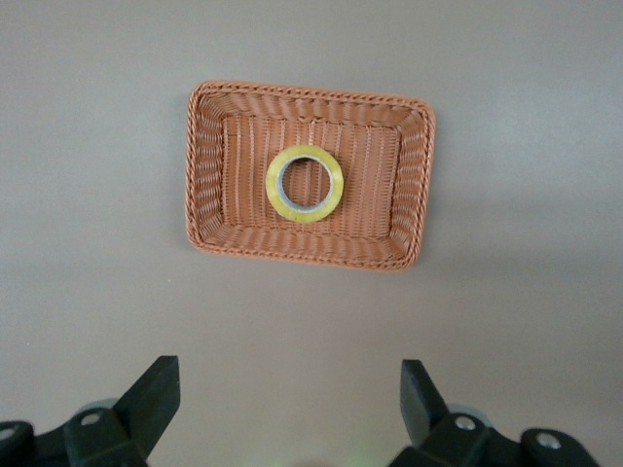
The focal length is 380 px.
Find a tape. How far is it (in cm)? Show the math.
Position in the image: (304, 214)
Edges: (304, 145), (304, 223)
Apparent size = 223 - 145 = 78 px
Actual size ~ 11.2 cm
Distance = focal length * actual size / apparent size = 380 * 11.2 / 78 = 54.6 cm
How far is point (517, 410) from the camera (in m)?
0.649
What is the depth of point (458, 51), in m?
0.547
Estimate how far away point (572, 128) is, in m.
0.561
